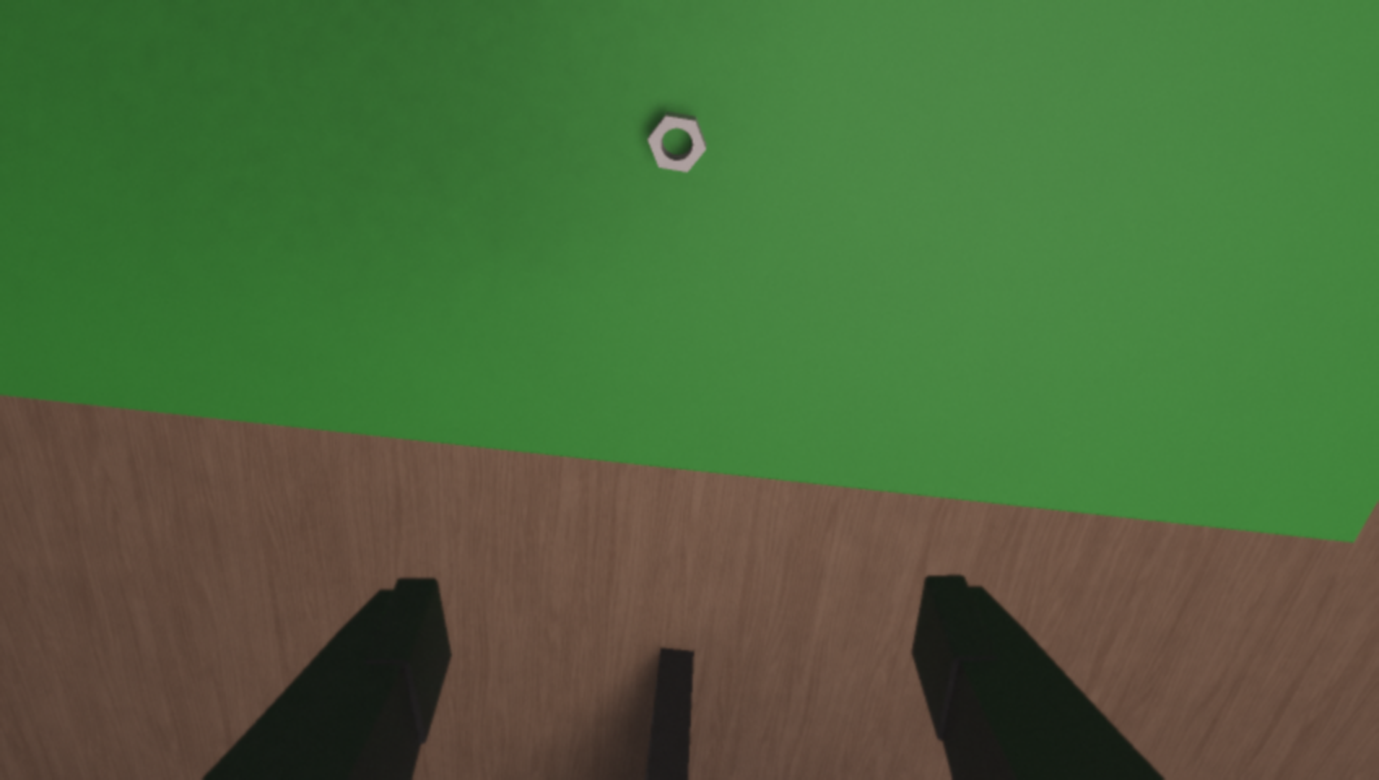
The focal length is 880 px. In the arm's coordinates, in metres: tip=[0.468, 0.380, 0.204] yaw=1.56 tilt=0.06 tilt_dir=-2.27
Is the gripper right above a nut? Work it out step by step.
Nut: at (665, 155)
Where the gripper would land: (712, 156)
Error right in the picture ≈ -0.018 m
Error up in the picture ≈ 0.003 m
Picture right, in the arm's axes = (cos(yaw), sin(yaw)) = (cos(1.56), sin(1.56)) = (0.011, 1.000)
Picture up, in the arm's axes = (-sin(yaw), cos(yaw)) = (-1.000, 0.011)
Move = error right × picture right + error up × picture up = -0.018 × (0.011, 1.000) + 0.003 × (-1.000, 0.011) = (-0.003, -0.018) m
New position = tip + move = (0.468, 0.380) + (-0.003, -0.018) = (0.465, 0.362) m
Length of the move = √((-0.003)² + (-0.018)²) = 0.018 m
Lined up (within 0.02 m)? 0.018 < 0.02, so yes
